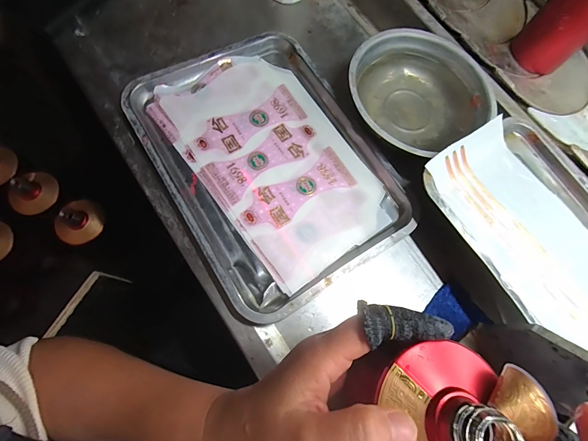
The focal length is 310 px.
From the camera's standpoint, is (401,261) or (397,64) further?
(397,64)

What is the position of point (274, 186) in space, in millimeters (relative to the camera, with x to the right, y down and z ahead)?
(-25, -43, 387)

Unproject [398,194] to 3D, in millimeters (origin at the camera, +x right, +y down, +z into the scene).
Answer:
(133, -34, 391)

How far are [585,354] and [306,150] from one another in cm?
34.1

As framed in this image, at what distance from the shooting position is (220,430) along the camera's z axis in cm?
18.0

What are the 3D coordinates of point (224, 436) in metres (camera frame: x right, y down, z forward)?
(-0.039, 0.124, 0.175)

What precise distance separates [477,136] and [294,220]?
24.9 centimetres

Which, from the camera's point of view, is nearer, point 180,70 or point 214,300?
point 214,300

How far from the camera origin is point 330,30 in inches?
19.60

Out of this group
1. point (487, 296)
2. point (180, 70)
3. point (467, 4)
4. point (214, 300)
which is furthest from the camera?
point (467, 4)

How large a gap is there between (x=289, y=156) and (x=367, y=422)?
0.32 m

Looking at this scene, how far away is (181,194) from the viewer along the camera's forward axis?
351 millimetres

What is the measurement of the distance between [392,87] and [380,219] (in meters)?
0.21

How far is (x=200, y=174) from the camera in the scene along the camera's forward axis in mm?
379

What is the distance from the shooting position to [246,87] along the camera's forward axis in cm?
42.3

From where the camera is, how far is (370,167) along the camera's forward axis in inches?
15.98

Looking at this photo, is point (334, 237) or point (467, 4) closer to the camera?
point (334, 237)

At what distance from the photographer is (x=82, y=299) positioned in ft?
1.37

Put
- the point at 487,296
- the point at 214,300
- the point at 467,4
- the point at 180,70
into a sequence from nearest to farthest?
the point at 214,300 → the point at 487,296 → the point at 180,70 → the point at 467,4

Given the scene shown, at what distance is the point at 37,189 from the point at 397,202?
59.8cm

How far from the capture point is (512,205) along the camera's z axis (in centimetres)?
37.6

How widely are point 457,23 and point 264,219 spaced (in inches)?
17.51

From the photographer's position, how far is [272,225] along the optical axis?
14.53 inches
